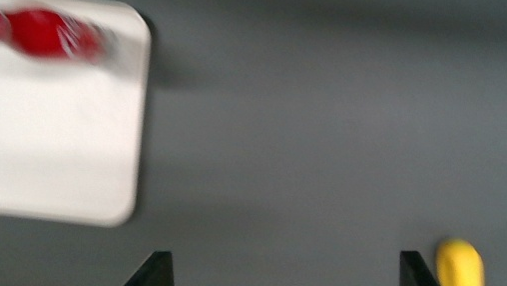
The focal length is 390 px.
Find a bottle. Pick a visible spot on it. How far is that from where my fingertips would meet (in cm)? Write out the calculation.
Where the fingertips would meet: pixel (281, 259), depth ≈ 15.5 cm
Bottle: pixel (38, 31), depth ≈ 34.1 cm
Ahead = object depth − fingertip depth = 34.1 − 15.5 = 18.6 cm
Right of the fingertips ≈ -23.0 cm
Down from the fingertips ≈ -13.8 cm
Distance = √(ahead² + right² + down²) = √(18.6² + (-23.0)² + (-13.8)²) = 32.6 cm
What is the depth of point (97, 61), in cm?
45.8
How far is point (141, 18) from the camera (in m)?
0.462
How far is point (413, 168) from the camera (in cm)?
50.0
